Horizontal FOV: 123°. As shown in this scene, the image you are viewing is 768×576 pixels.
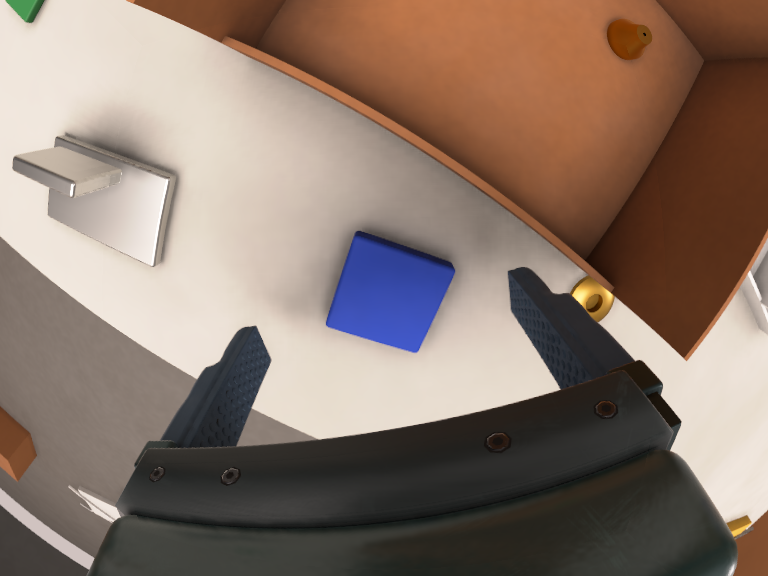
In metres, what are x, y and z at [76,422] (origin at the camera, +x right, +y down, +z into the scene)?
(-1.690, 0.739, 1.359)

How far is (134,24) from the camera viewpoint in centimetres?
11.8

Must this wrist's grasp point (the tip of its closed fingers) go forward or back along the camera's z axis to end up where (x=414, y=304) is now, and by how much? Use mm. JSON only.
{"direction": "forward", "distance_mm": 19}

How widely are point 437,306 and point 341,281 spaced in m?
0.05

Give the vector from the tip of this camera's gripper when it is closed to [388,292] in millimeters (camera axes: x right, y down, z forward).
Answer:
(3, -11, 16)

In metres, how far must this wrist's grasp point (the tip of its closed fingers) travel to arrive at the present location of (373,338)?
0.03

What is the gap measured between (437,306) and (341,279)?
4.8cm

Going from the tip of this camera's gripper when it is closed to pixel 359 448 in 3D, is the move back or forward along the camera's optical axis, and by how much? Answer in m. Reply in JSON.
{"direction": "back", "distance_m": 0.091}

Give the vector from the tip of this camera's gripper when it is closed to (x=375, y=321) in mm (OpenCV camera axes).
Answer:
(-3, 3, 22)

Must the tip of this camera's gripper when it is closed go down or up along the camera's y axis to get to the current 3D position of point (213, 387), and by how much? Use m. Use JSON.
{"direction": "down", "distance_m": 0.022}

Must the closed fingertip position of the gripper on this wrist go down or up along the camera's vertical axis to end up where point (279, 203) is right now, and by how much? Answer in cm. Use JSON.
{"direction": "up", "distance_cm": 5.3}

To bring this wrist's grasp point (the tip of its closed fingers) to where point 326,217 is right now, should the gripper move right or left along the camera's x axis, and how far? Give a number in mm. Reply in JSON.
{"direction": "left", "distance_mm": 26}

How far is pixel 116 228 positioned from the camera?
156 mm

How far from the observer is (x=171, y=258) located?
0.17m

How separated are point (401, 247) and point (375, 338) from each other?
48 millimetres

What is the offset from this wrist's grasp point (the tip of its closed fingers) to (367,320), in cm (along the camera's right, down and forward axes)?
(-0.7, 0.3, 2.2)

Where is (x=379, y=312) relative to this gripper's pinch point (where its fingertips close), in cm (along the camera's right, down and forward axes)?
(-0.1, -0.1, 2.0)

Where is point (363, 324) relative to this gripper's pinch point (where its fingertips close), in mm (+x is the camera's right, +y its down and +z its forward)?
(-9, 5, 23)

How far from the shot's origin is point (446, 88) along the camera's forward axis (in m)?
0.14

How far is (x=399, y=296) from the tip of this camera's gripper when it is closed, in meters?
0.02
